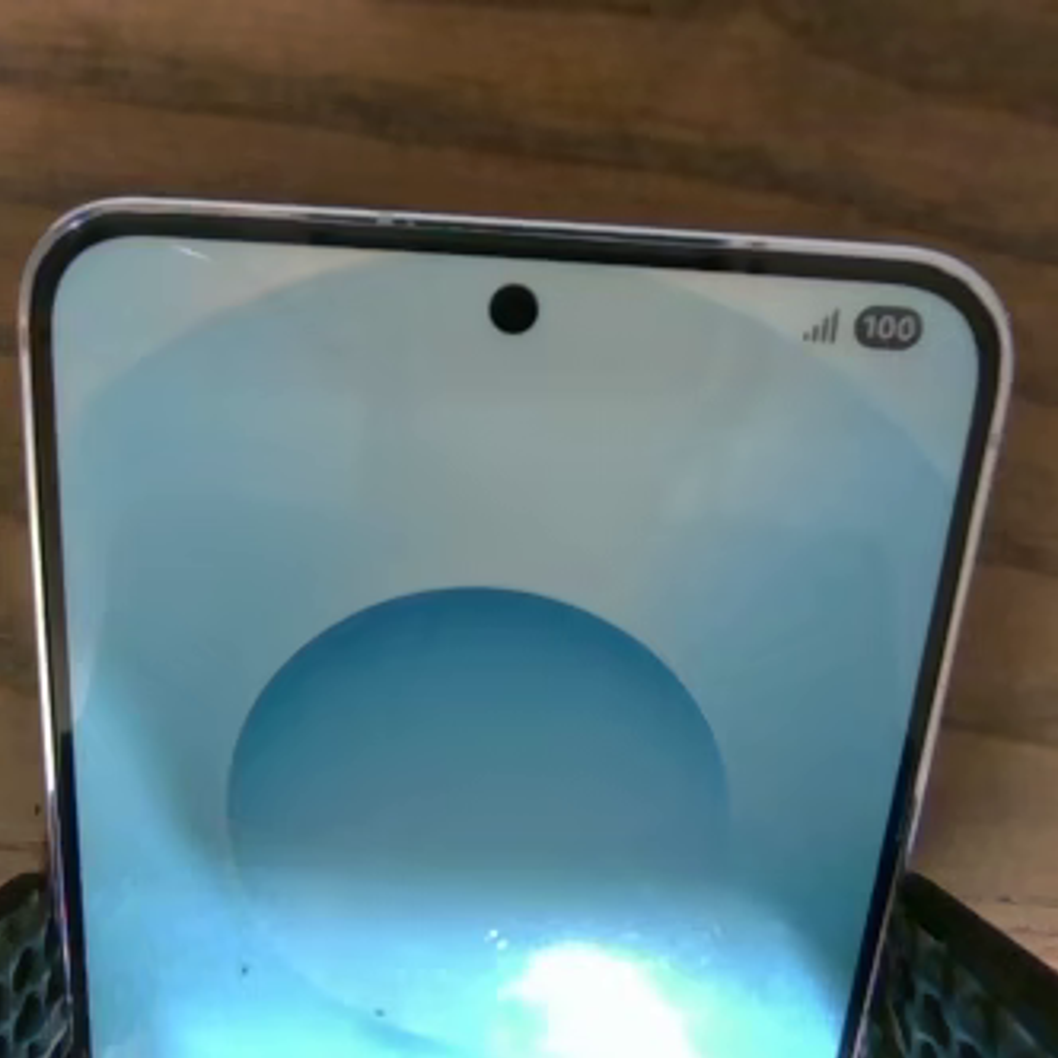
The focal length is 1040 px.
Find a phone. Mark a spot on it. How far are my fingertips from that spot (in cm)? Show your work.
Where the fingertips would meet: at (444, 942), depth ≈ 9.5 cm
Phone: at (505, 492), depth ≈ 7.4 cm
Forward = object depth − fingertip depth = 7.4 − 9.5 = -2.1 cm
Right of the fingertips ≈ 0.5 cm
Down from the fingertips ≈ -4.0 cm
Straight-line distance = √(forward² + right² + down²) = √((-2.1)² + 0.5² + (-4.0)²) = 4.5 cm
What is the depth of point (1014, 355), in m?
0.080
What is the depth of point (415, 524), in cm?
7.5
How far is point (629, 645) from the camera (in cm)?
7.8
